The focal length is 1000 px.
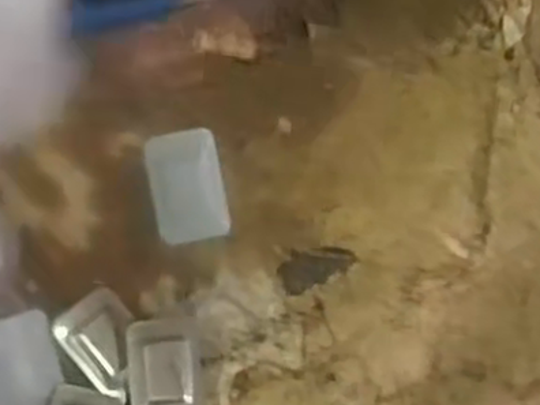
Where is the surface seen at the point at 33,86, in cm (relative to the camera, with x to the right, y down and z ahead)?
(-7.0, -3.4, 29.9)

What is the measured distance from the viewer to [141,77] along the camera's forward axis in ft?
1.203

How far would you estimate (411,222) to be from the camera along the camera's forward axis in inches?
15.06

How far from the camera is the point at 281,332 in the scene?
14.84 inches

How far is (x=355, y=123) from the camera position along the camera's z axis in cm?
37.9

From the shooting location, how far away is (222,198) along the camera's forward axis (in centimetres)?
37.3

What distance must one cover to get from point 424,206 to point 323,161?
0.139 ft

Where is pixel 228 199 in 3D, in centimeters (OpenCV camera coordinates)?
(-1.5, -0.1, 37.4)

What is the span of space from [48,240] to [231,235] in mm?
67

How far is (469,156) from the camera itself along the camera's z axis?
1.274ft

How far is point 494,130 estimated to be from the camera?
0.389 metres

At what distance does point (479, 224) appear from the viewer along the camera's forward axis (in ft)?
1.265

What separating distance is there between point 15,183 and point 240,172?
8.1 cm

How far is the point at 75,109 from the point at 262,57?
0.233ft

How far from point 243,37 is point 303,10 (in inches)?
0.97

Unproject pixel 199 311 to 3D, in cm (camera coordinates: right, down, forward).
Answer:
(-2.6, 4.1, 37.2)

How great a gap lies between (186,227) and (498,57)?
0.447ft

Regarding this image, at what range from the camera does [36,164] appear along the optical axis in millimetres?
362
